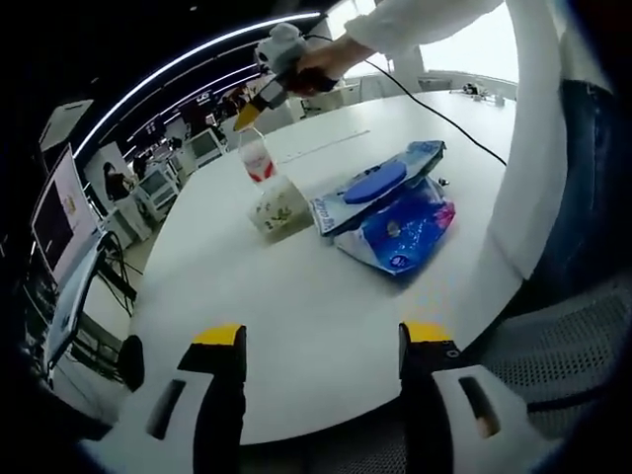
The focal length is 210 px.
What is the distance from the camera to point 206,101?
253.2cm

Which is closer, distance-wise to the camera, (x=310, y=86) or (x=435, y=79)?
(x=310, y=86)

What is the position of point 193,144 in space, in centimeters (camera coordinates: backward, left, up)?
(-208.8, 163.8, 114.8)

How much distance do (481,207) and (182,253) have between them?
560mm

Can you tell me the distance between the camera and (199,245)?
0.38 m

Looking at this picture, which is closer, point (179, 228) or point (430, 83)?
point (179, 228)

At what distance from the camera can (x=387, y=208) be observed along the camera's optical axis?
22.6 centimetres

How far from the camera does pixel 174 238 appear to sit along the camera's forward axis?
1.453 ft

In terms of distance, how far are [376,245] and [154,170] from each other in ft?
9.71

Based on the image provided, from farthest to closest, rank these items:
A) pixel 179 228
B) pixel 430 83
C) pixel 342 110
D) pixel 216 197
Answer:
1. pixel 430 83
2. pixel 342 110
3. pixel 216 197
4. pixel 179 228

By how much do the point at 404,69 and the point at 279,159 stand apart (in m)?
3.02

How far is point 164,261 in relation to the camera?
0.38m

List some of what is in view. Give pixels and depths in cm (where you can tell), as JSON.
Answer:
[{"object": "worktop", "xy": [296, 296], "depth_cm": 22.9}, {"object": "small patterned box", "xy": [276, 204], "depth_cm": 29.0}, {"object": "clear bottle", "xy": [256, 158]}]

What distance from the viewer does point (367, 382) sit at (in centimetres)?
14.1

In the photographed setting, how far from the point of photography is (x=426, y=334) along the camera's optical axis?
3.49 inches

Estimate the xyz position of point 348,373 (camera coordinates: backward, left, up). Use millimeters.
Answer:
(-152, -23, -121)

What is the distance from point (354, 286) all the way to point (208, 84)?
19.623 ft

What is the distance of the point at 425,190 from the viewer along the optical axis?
24.1 centimetres
